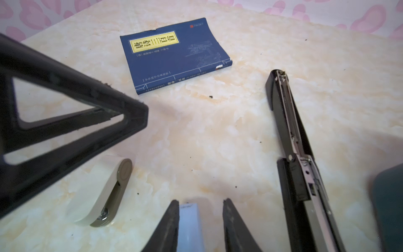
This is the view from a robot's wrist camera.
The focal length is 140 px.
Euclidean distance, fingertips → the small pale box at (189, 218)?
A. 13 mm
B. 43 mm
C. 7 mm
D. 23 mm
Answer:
B. 43 mm
